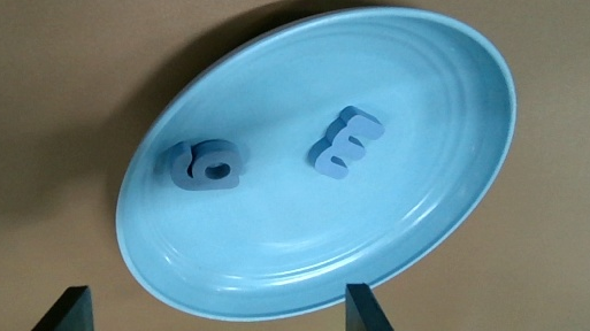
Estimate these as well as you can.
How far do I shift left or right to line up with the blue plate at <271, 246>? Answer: 1.0 inches right
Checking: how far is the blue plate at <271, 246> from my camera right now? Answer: About 9.9 inches
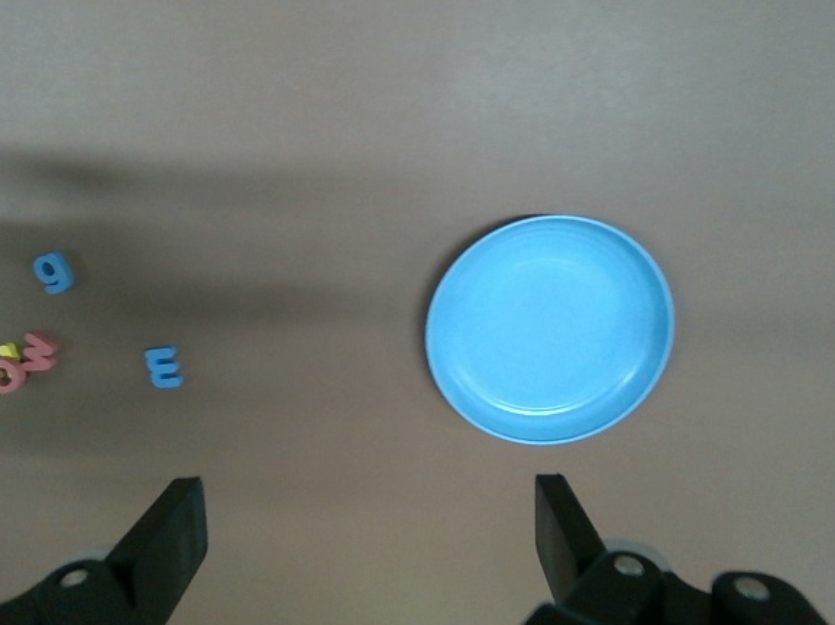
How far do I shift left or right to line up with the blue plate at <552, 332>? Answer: 5.3 inches right
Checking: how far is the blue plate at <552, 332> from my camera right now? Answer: About 18.4 inches
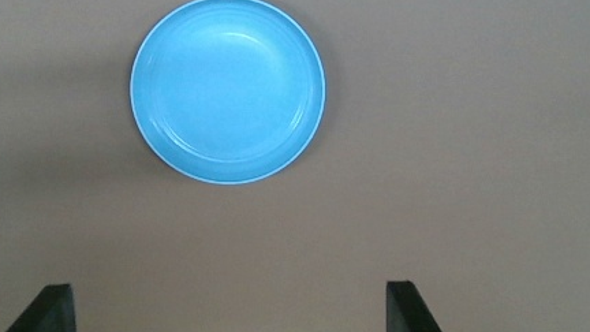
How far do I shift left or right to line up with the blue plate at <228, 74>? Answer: 1.0 inches left
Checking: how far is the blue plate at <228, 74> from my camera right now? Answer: About 21.7 inches
